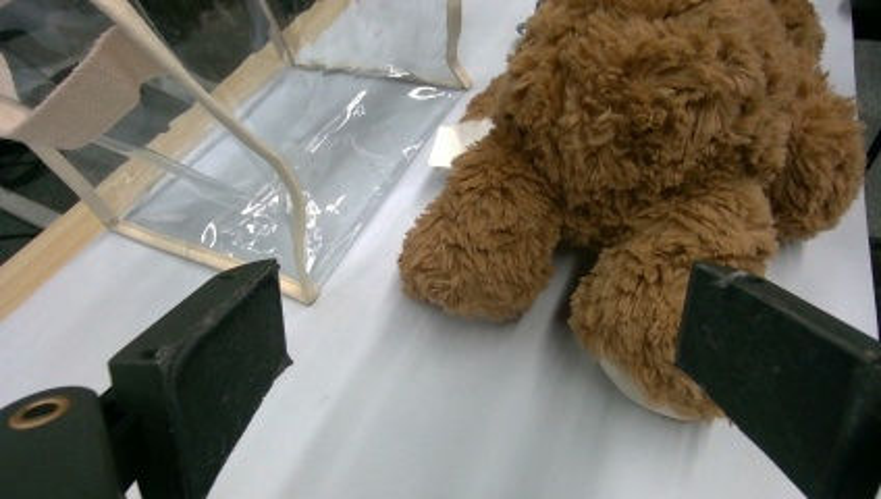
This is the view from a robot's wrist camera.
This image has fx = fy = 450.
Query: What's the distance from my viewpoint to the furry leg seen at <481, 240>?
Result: Around 21.1cm.
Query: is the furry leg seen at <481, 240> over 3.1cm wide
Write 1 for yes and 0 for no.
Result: 1
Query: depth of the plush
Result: Around 16.7cm.
